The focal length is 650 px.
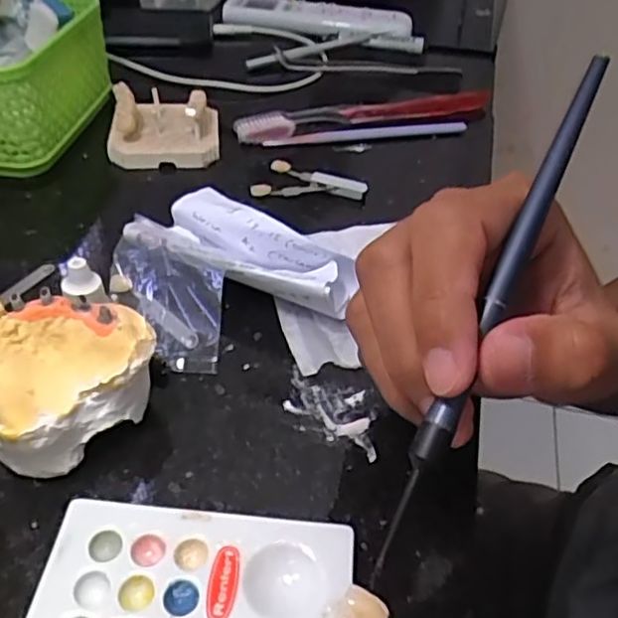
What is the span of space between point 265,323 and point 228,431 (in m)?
0.061

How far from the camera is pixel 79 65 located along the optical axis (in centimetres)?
40.5

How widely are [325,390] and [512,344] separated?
0.386 ft

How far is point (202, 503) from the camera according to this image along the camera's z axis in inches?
9.12

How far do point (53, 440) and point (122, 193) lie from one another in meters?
0.207

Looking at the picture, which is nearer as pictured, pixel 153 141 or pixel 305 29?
pixel 153 141

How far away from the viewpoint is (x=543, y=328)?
168 mm

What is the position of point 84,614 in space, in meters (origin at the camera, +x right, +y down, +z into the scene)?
(-0.065, 0.089, 0.191)

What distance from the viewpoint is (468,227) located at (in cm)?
16.6

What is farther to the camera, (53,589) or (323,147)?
(323,147)

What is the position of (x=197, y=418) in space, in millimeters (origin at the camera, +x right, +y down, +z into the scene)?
(-44, 43, 257)

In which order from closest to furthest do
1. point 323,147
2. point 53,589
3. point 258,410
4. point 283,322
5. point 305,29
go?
point 53,589
point 258,410
point 283,322
point 323,147
point 305,29

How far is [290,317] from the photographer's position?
0.304 meters

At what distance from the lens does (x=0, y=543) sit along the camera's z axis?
216 millimetres

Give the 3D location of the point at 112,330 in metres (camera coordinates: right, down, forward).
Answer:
(-0.071, 0.008, 0.238)

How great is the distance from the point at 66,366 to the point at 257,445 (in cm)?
7.7

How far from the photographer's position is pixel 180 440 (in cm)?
25.0

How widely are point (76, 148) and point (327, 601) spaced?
1.059 ft

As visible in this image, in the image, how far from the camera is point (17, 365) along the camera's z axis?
0.235 m

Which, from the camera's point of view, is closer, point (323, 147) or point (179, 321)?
point (179, 321)

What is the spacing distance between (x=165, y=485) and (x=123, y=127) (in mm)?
239

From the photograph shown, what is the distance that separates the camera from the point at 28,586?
0.206 m

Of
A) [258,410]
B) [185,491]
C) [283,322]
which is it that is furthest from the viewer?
[283,322]
